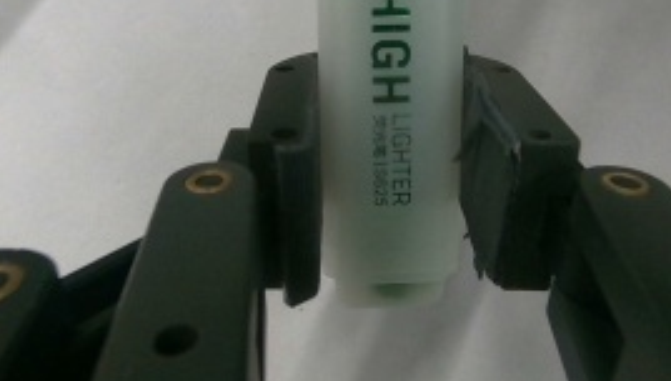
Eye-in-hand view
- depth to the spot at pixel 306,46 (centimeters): 15.8
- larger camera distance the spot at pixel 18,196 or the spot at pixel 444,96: spot at pixel 18,196
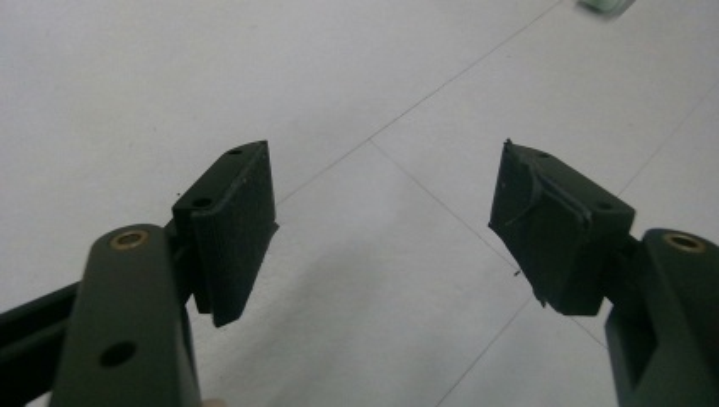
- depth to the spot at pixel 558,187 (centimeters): 8.2
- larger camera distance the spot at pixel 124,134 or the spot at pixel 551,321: spot at pixel 124,134
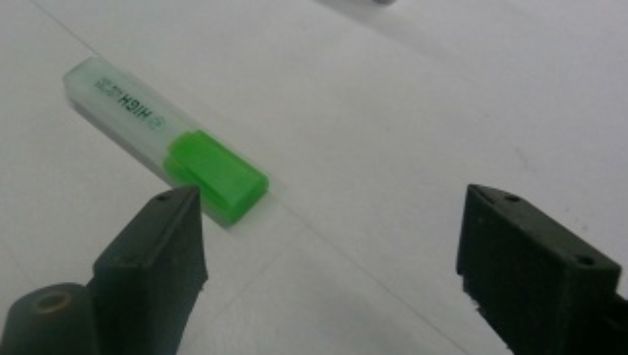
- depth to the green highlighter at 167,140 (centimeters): 18.0
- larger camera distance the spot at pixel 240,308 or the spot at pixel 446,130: spot at pixel 446,130
